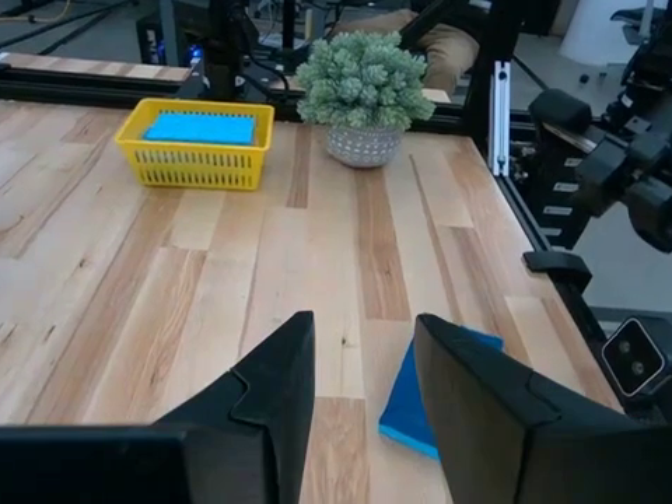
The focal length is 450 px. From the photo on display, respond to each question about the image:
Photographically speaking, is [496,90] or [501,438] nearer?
[501,438]

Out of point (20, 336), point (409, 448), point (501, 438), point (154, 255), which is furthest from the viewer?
point (154, 255)

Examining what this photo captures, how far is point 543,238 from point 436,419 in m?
0.456

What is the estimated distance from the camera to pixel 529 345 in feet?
1.225

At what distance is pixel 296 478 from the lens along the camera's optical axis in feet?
0.260

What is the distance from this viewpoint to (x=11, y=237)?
0.416m

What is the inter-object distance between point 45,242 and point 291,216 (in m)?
0.236

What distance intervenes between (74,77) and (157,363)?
582 mm

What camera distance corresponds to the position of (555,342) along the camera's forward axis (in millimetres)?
377

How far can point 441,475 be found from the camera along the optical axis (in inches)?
11.11

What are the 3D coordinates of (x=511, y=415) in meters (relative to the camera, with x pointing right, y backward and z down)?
(0.024, -0.062, 0.022)

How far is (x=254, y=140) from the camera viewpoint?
50.8 cm

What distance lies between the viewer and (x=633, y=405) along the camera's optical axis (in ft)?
1.071

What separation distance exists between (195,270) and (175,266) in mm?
19

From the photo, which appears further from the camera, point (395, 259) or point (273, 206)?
point (273, 206)

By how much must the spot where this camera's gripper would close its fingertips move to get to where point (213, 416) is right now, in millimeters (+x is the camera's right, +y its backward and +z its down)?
(-25, 51, 1)

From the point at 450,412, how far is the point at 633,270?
2.378 m

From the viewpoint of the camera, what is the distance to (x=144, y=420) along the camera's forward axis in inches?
11.39

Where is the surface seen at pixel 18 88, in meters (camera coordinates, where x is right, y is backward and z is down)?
(-0.463, -0.652, -0.238)

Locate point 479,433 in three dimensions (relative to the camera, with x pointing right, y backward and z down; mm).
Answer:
(23, -72, 29)

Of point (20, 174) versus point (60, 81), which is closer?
point (20, 174)

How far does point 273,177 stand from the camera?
1.800 feet

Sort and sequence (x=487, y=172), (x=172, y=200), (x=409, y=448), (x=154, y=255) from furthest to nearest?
(x=487, y=172)
(x=172, y=200)
(x=154, y=255)
(x=409, y=448)

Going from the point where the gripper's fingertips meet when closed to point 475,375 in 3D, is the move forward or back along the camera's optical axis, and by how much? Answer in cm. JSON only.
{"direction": "back", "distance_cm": 3.6}

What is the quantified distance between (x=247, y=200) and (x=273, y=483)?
458 millimetres

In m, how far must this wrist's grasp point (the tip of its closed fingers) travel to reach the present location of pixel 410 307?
0.291

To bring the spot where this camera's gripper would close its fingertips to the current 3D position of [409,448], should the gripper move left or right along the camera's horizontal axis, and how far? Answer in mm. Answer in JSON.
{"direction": "right", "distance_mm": 39}
